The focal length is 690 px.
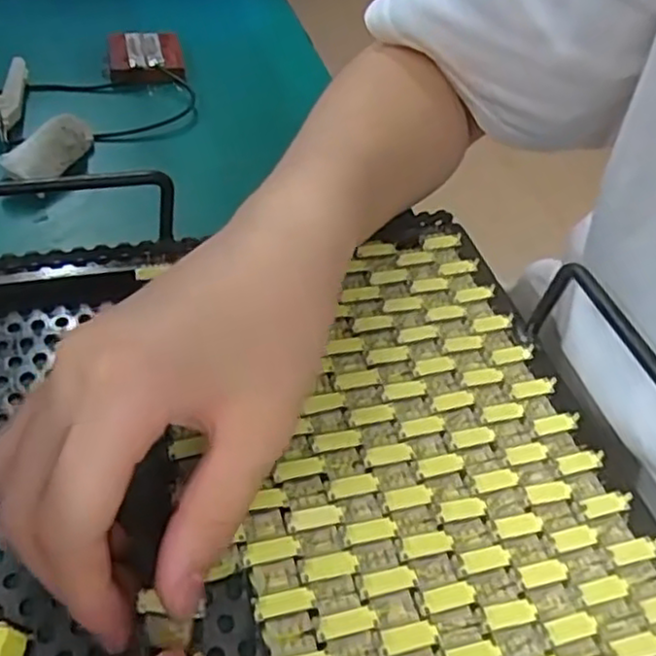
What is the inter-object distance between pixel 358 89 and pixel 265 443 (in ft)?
0.694

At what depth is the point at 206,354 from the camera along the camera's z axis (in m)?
0.196

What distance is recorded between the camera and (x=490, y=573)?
0.247 m

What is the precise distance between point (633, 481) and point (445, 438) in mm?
130

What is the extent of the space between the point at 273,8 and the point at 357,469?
480 millimetres

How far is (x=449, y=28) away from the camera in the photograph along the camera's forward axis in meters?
0.318

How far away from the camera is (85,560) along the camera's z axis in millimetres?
190

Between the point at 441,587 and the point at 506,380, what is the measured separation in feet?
0.302

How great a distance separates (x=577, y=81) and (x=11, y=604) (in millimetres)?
294

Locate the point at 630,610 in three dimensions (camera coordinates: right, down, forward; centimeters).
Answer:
(9.4, 8.8, 25.0)

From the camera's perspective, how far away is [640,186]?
31.1cm

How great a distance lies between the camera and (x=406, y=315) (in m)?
0.310

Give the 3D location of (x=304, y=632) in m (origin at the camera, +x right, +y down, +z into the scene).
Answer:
(-0.009, 0.090, 0.225)

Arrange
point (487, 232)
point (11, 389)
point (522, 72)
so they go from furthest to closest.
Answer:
point (487, 232) → point (522, 72) → point (11, 389)

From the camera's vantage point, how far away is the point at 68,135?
0.351 m

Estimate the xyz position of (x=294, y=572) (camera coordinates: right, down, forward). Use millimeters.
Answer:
(-12, 77, 234)

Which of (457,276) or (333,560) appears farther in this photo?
(457,276)

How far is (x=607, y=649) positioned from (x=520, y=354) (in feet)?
0.361

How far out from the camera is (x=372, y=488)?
0.846 feet

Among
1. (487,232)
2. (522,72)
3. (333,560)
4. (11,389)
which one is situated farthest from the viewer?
(487,232)

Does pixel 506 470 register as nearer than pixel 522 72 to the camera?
Yes

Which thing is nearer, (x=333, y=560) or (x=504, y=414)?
(x=333, y=560)

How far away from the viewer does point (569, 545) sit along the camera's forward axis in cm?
25.9
